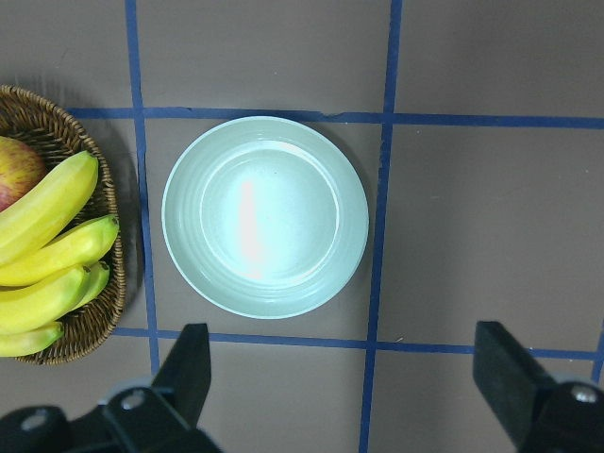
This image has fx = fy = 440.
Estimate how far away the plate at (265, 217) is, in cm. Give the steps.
Physical size ≈ 19.6 cm
Opposite edges: (161, 217), (367, 217)
Apparent size = 367 - 161 = 206 px
Distance = focal length × physical size / apparent size = 440 × 19.6 / 206 = 41.9 cm
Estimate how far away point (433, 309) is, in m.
0.459
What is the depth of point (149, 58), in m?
0.413
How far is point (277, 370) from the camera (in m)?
0.488
